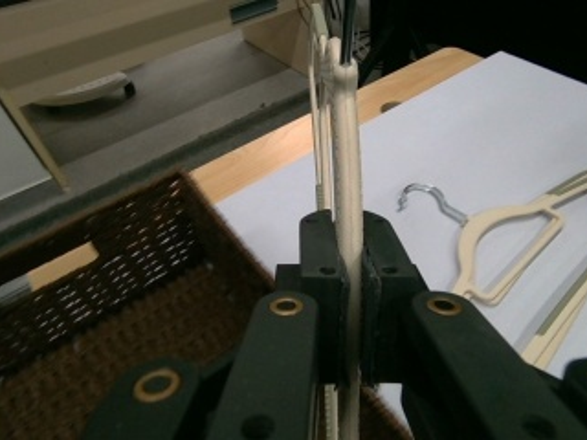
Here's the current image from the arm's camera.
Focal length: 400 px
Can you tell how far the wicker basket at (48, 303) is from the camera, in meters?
0.334 meters
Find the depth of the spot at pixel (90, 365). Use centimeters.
34.5 centimeters
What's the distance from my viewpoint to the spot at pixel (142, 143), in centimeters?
157.6 centimeters
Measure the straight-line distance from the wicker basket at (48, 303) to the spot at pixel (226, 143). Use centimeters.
127.3 centimeters
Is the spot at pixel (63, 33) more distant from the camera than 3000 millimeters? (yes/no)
no
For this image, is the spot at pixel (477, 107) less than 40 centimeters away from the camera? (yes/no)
no
